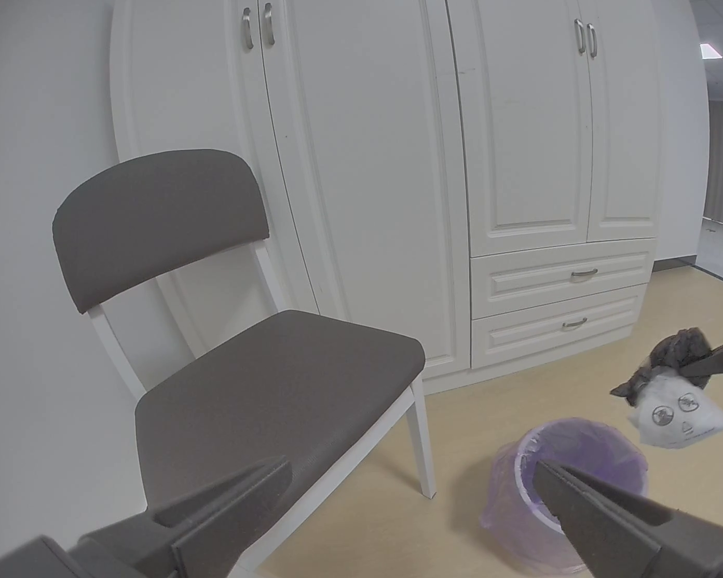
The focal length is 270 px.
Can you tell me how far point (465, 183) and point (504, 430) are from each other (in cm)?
66.4

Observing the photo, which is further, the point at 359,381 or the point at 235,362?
the point at 235,362

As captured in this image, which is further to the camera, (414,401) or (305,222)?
(305,222)

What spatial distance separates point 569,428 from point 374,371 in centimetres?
36.7

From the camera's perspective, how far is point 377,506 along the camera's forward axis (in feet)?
1.68

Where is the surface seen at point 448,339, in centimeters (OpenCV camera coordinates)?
(24.8, 14.3, 73.6)

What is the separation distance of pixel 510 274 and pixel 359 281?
16.20 inches

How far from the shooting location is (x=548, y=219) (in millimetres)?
614

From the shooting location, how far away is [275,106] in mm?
518

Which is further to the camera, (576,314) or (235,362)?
(576,314)

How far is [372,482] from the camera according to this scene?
1.892ft

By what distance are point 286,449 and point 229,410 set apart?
118mm

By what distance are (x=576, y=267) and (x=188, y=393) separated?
990 millimetres

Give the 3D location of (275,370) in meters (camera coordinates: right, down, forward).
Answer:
(-0.126, 0.114, 0.375)

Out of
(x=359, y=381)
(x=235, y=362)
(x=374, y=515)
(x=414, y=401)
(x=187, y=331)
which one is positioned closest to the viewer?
(x=359, y=381)

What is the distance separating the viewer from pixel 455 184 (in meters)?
0.59

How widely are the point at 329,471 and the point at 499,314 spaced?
64.5 centimetres

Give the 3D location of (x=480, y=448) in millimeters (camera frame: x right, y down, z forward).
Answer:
(306, 421, 585)

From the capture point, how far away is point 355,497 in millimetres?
547

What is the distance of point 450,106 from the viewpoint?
52.3 centimetres

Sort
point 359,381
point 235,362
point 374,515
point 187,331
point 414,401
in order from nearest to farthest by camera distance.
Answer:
point 359,381, point 414,401, point 235,362, point 374,515, point 187,331

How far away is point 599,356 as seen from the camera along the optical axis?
0.75m

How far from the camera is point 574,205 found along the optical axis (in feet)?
1.97
